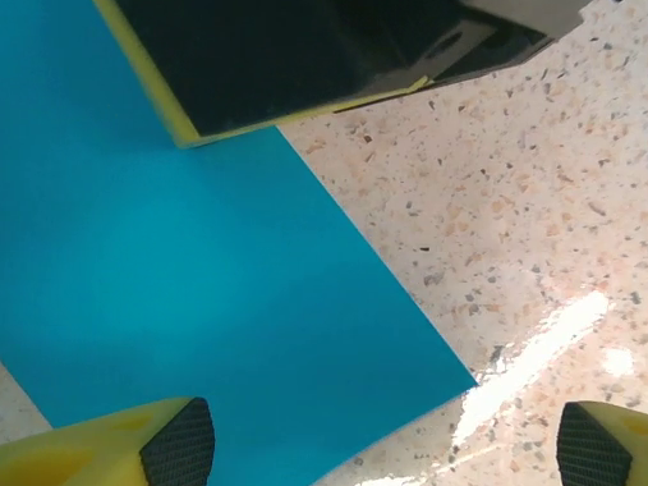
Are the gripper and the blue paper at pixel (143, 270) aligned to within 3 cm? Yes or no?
No
